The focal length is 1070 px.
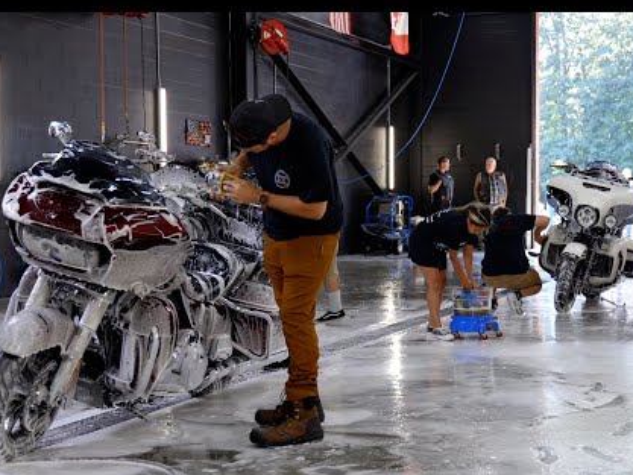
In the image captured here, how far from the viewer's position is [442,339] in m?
7.07

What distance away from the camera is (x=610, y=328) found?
759 centimetres

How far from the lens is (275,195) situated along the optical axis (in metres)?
4.09

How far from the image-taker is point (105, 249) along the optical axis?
3.77 metres

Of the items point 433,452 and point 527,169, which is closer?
point 433,452

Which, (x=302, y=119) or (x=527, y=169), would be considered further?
(x=527, y=169)

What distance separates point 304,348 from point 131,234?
871 mm

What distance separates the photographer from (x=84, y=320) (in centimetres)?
379

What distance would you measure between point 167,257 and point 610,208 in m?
5.28

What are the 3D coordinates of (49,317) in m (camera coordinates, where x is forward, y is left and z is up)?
(3.70, 0.91, -0.28)

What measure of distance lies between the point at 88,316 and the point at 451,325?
3807 millimetres

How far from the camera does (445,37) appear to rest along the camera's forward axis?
20.9 meters

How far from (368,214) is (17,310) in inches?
561

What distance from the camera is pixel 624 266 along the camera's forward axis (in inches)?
346

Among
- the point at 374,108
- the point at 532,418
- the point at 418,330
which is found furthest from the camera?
the point at 374,108

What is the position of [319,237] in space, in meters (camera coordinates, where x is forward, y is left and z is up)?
(4.21, -0.01, 0.00)

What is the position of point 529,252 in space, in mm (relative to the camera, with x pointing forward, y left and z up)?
(9722, -1943, -137)

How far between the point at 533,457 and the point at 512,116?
674 inches

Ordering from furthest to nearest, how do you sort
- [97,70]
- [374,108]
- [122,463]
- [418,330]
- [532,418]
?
[374,108], [97,70], [418,330], [532,418], [122,463]

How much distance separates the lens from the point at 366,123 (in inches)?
743

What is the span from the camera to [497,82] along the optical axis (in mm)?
20561

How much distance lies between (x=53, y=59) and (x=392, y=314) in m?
4.71
